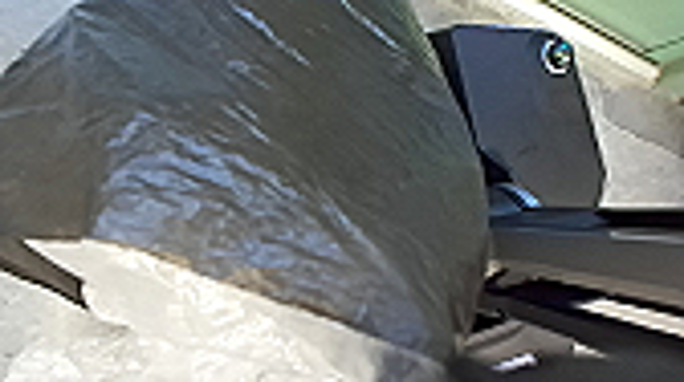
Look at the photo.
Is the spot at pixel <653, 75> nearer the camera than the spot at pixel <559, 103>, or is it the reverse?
spot at pixel <559, 103>
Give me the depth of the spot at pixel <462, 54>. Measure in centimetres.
53.4
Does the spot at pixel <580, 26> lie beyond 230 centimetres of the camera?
No
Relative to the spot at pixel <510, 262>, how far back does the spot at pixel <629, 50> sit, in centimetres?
83.7
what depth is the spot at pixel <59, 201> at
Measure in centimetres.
13.5
